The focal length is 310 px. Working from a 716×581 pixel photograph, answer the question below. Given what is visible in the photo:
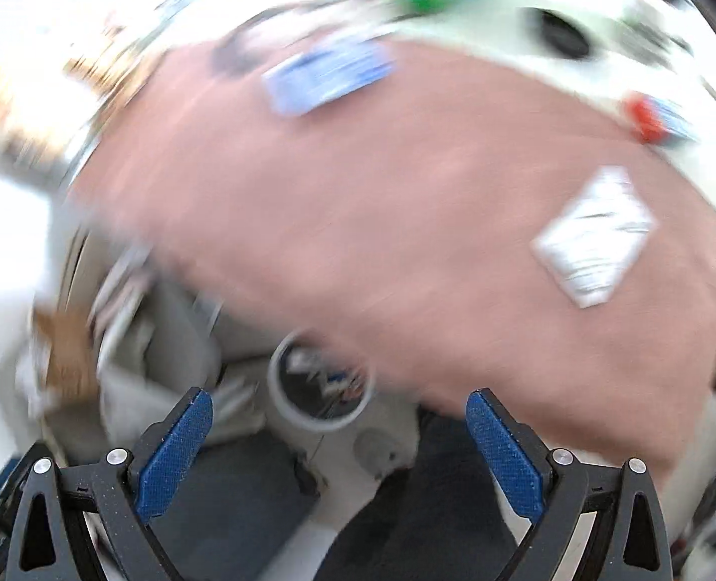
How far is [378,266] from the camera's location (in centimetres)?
21.4

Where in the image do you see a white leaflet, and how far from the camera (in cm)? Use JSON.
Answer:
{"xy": [594, 235], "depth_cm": 17.8}

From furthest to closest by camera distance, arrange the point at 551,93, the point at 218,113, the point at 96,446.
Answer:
the point at 96,446
the point at 218,113
the point at 551,93

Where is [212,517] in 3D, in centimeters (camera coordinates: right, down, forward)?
(-31.5, 50.3, 49.0)

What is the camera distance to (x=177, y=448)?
0.236 ft

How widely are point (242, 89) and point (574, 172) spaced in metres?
0.323

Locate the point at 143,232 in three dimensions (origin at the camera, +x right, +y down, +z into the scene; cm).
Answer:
(-22.9, -6.5, 27.0)

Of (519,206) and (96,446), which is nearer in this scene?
(519,206)

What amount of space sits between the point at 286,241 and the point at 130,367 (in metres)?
0.577

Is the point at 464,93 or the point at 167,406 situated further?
the point at 167,406

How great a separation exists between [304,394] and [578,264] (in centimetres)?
70.0

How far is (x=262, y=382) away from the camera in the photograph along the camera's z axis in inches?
38.09

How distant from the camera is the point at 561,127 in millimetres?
192

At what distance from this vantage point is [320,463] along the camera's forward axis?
0.902 meters

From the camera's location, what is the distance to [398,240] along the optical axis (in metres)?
0.212

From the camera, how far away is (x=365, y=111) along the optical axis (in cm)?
22.8

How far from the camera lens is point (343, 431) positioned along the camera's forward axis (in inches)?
35.44

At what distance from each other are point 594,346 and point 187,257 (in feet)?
1.134
